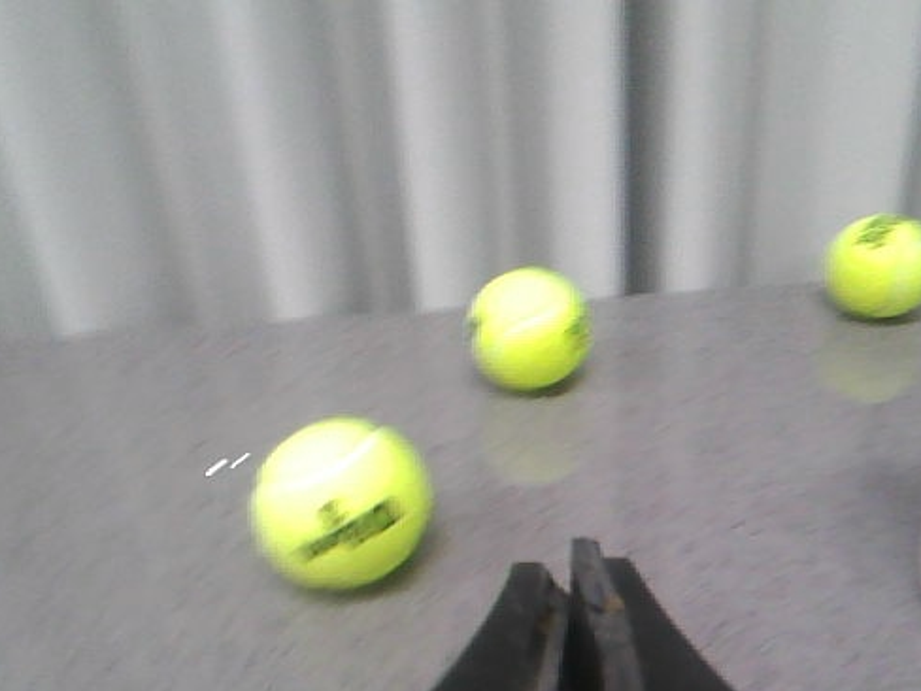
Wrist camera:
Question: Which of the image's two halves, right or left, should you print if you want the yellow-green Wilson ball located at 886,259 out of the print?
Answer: left

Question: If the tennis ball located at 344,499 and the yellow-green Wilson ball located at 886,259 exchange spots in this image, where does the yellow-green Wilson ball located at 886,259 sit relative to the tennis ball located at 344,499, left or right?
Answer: left

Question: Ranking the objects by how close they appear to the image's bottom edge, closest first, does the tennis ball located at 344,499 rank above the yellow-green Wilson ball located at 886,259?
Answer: yes

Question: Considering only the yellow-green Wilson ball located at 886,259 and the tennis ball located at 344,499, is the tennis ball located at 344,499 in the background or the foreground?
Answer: the foreground

